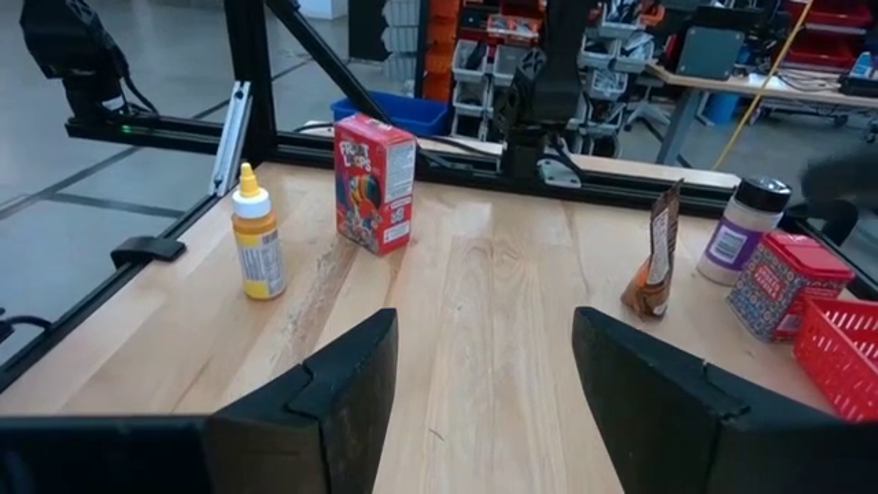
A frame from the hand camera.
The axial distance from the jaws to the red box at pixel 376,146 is three hundred thirteen millimetres.
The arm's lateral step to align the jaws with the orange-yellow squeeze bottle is one hundred fifty-seven millimetres left.
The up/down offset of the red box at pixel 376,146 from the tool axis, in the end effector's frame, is three millimetres up.
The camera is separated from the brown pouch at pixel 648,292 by three hundred ninety-five millimetres.
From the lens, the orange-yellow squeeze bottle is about three hundred forty-six millimetres away.
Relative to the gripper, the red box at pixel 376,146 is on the left.
